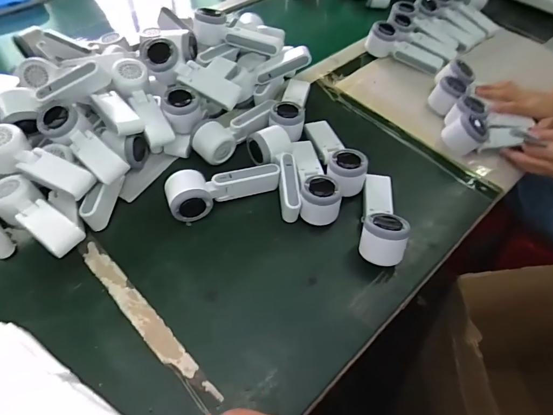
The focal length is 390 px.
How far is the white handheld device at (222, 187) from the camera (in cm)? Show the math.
Edges: (164, 193), (277, 185)
Physical size ≈ 16.8 cm
Size in the image = √((277 - 164)² + (193 - 185)²) = 113 px
Depth = focal length · physical size / size in the image = 390 · 16.8 / 113 = 58.0 cm
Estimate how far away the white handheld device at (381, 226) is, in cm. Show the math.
Edges: (389, 176), (381, 266)
Physical size ≈ 12.9 cm
Size in the image = √((389 - 381)² + (266 - 176)²) = 90 px
Depth = focal length · physical size / size in the image = 390 · 12.9 / 90 = 55.9 cm
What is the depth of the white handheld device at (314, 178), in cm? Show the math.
Edges: (309, 141), (319, 226)
Physical size ≈ 13.1 cm
Size in the image = √((319 - 309)² + (226 - 141)²) = 86 px
Depth = focal length · physical size / size in the image = 390 · 13.1 / 86 = 59.4 cm
